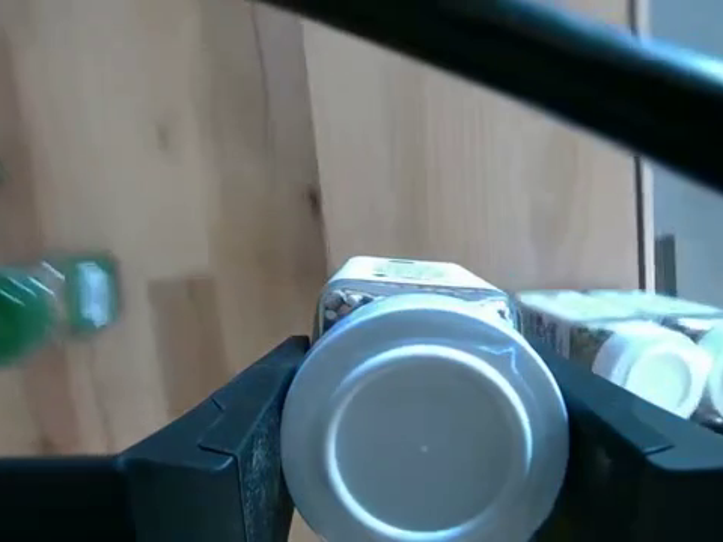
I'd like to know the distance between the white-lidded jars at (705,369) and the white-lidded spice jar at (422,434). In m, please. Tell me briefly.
About 0.189 metres apart.
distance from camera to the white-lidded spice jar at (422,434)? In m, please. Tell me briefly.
Depth: 0.073 metres.
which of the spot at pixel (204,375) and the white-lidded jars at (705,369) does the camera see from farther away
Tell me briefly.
It would be the spot at pixel (204,375).
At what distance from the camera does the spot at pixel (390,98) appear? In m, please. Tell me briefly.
I'd estimate 0.279 metres.
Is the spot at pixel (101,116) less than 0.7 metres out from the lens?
yes
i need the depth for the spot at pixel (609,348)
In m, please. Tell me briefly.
Looks like 0.206 metres.
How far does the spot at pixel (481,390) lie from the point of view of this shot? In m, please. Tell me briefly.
It's roughly 0.072 metres from the lens.
